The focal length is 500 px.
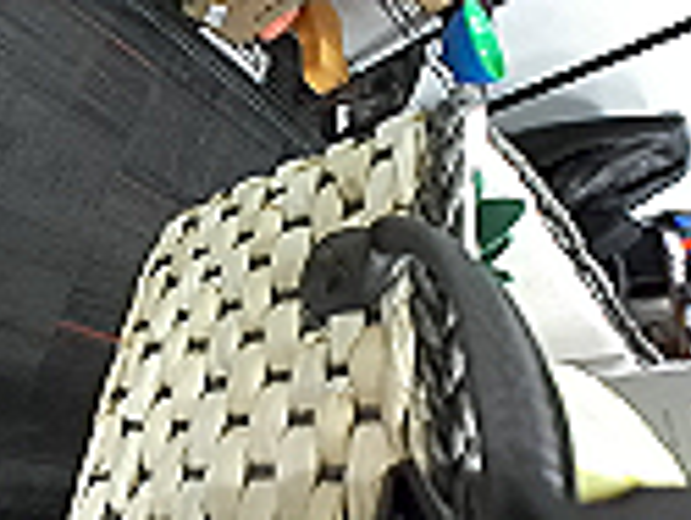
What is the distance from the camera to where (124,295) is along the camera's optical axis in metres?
0.949

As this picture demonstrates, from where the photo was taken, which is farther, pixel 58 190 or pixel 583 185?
pixel 583 185

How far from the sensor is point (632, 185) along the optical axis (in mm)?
1188

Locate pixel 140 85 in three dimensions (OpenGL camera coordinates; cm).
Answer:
(-43.8, 37.3, -107.0)

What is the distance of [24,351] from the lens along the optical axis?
31.11 inches

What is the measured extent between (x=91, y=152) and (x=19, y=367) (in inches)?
16.37

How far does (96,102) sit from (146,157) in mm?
135

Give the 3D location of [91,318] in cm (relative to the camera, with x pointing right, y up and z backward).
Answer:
(-45.5, -10.4, -88.5)

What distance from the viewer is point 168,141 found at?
109.5 cm

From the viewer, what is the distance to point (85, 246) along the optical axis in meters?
0.907

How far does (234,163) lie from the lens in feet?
4.043

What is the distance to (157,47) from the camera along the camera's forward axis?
3.670 ft

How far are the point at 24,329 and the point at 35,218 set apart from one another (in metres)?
0.190

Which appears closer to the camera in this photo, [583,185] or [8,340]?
[8,340]

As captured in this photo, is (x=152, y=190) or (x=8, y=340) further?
(x=152, y=190)

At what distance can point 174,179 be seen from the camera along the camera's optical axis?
108.7cm

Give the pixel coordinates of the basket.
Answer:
(262,373)

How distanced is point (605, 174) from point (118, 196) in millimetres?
1077
